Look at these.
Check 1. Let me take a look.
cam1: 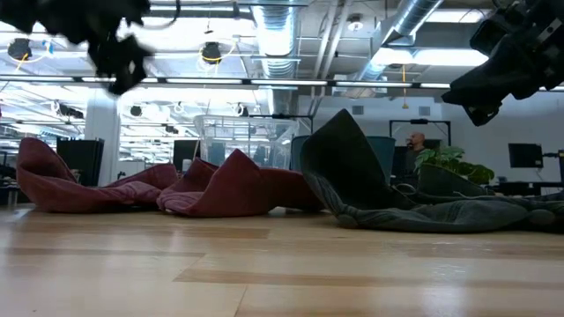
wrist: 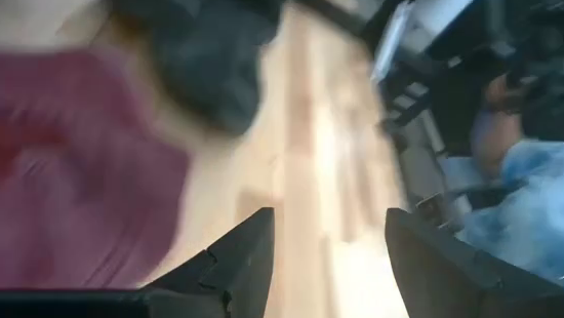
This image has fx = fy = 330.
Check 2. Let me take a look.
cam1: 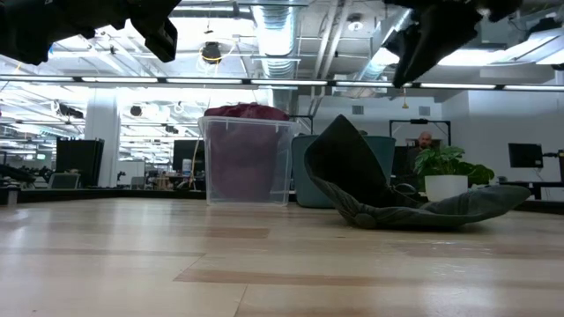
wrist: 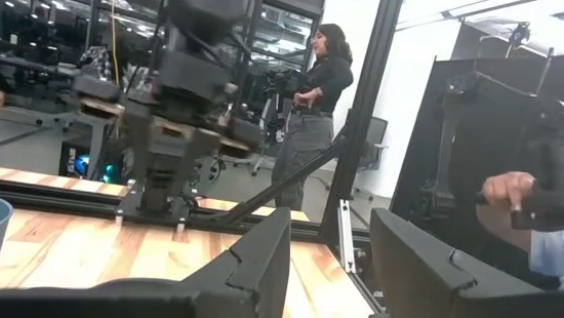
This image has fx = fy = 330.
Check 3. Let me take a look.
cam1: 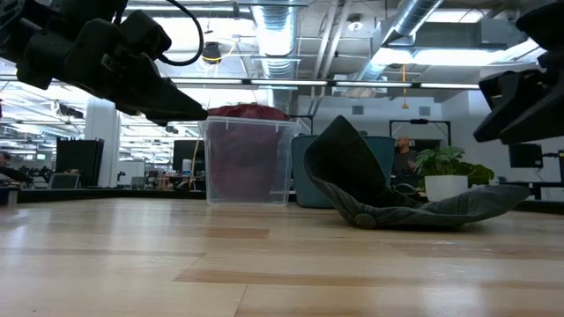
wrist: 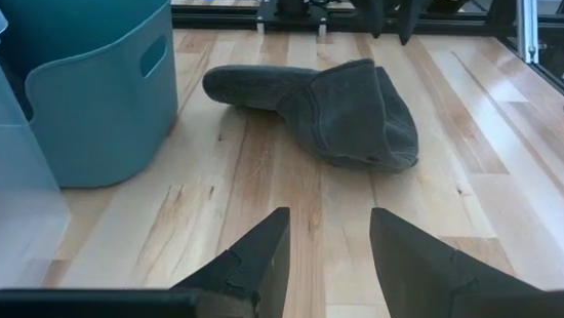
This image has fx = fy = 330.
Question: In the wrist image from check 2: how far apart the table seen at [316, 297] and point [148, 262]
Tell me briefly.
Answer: Straight line: 10.4 inches.

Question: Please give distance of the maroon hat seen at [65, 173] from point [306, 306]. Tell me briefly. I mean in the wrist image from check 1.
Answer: ~8.4 inches

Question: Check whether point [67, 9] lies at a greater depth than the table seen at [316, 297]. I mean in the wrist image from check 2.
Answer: yes

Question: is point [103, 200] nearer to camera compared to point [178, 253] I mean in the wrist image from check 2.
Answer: no

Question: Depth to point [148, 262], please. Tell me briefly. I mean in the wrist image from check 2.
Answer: I'd say 20.3 inches.

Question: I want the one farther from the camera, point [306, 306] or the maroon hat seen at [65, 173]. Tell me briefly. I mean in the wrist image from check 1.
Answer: Point [306, 306], I'd say.

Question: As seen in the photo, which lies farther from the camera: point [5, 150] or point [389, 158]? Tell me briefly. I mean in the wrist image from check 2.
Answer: Point [389, 158] is further.

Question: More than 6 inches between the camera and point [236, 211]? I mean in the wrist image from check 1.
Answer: yes

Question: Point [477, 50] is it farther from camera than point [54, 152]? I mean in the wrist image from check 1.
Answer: yes

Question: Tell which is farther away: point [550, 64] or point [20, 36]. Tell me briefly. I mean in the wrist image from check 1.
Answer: The farther one is point [550, 64].

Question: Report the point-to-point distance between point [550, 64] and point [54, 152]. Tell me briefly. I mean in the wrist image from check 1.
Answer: 29.9 inches or so.

